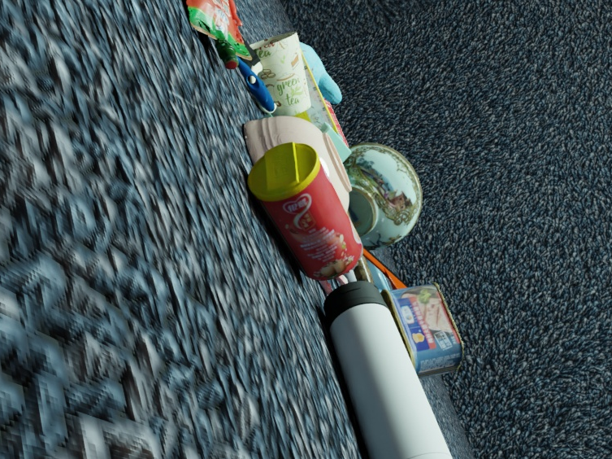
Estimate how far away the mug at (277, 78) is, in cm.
99.3
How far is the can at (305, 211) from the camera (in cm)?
68.8
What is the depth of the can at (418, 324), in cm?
76.3
